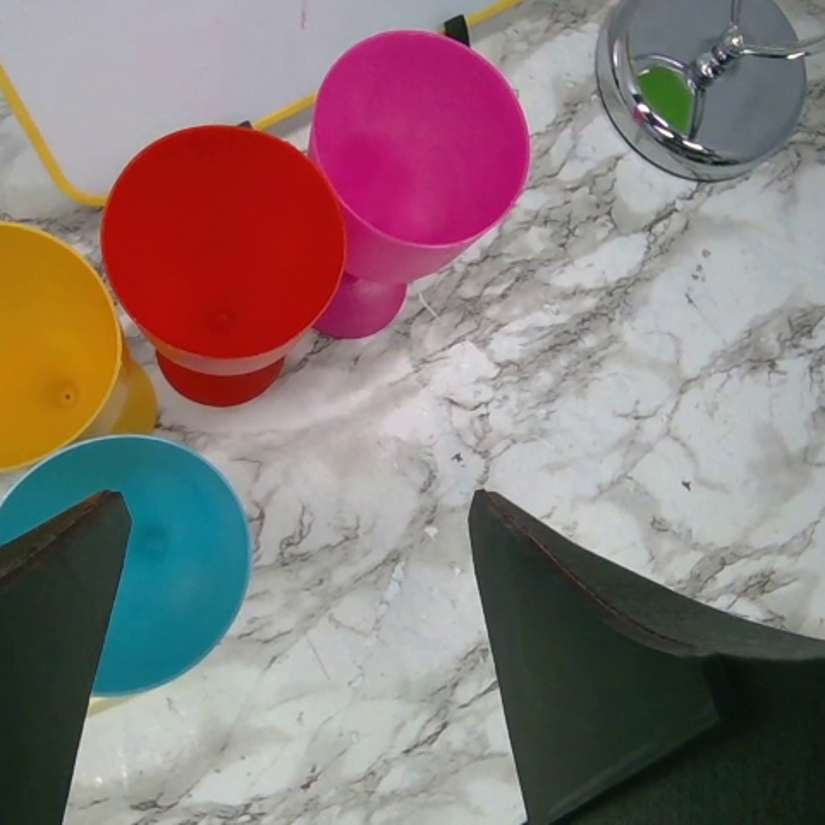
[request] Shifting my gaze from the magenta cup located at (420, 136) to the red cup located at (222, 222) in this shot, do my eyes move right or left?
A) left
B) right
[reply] A)
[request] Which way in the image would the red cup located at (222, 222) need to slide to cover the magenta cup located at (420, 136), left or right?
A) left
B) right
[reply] B)
